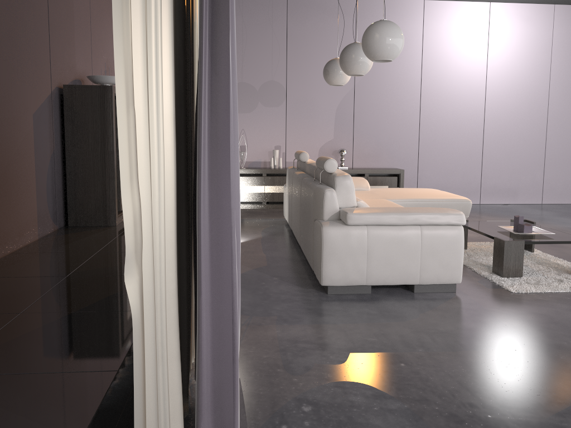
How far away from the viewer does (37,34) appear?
3.33m

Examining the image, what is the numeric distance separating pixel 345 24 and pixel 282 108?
1.50 m

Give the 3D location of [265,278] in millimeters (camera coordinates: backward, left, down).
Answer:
(-3495, 140, 632)

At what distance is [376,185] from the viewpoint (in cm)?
698

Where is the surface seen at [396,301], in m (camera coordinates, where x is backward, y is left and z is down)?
(-3.03, -0.68, 0.69)

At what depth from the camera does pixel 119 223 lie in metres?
3.92

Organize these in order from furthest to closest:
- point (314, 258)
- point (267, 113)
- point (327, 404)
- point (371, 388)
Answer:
point (267, 113), point (314, 258), point (371, 388), point (327, 404)

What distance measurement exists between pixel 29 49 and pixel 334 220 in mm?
2269

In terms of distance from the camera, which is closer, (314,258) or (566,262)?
(314,258)

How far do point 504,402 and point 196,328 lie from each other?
48.5 inches

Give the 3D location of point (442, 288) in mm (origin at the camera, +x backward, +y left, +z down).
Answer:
(-3219, -1023, 648)

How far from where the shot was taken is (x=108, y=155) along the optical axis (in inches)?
149

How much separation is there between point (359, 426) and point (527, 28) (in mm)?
7297

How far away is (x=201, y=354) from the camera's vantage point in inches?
59.6

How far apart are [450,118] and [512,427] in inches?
245

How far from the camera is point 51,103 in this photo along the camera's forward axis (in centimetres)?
356

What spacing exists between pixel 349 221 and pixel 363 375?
1.17m

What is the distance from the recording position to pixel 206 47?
1.44 metres

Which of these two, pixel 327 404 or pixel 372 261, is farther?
pixel 372 261

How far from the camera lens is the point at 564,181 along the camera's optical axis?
766cm

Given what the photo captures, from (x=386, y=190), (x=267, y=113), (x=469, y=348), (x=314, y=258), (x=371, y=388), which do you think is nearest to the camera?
(x=371, y=388)

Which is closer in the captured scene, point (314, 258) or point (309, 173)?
point (314, 258)

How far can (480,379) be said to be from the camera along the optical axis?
2.06m
